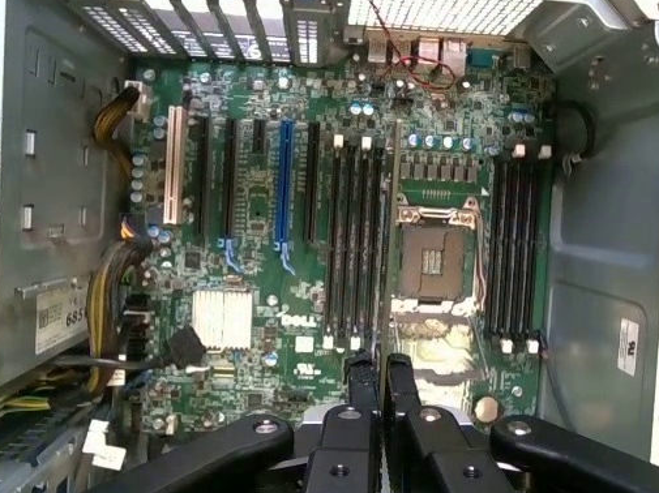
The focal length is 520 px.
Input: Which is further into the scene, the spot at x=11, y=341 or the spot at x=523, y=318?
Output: The spot at x=523, y=318.
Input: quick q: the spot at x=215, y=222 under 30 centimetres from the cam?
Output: No.
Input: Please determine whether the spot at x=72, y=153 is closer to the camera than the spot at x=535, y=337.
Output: Yes.
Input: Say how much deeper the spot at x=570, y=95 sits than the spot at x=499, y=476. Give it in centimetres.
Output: Roughly 28.9 centimetres.
